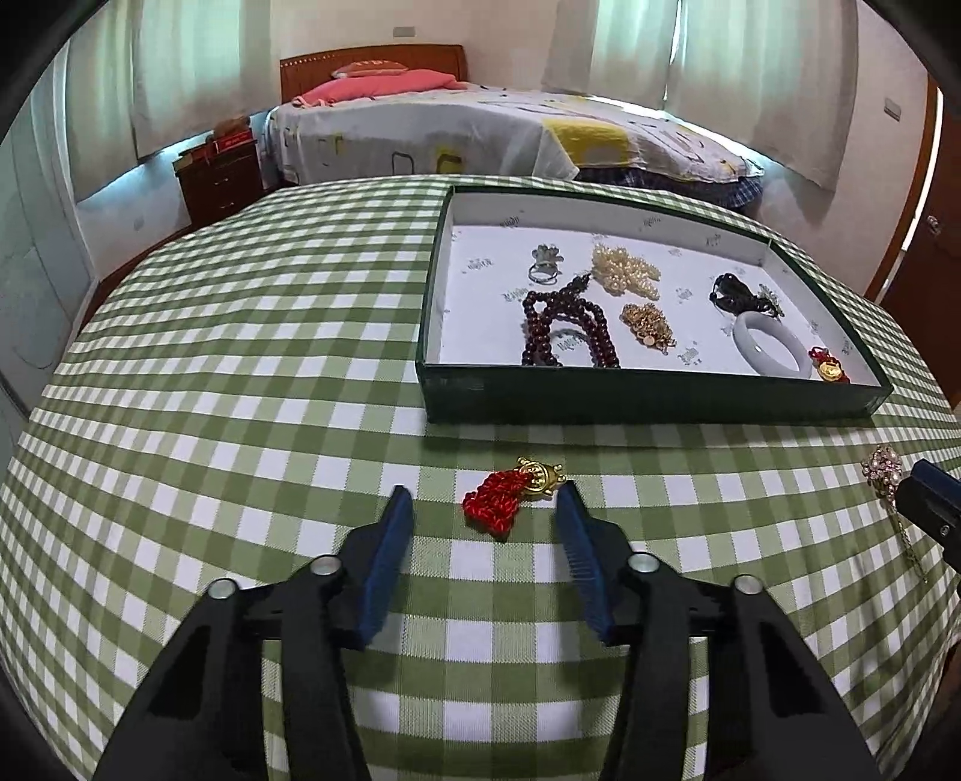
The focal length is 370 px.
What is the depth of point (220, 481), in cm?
12.8
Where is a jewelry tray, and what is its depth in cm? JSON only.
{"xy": [472, 375], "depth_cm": 12.9}
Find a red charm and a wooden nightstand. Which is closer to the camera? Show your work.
Red charm: at (492, 505), depth: about 12.3 cm
Wooden nightstand: at (218, 185), depth: about 126.1 cm
Compare the depths: 12.3 < 126.1
Closer to the camera: red charm
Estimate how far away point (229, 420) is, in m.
0.15
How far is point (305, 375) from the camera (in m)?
0.17
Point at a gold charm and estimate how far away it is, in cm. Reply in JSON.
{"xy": [545, 478], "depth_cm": 13.4}
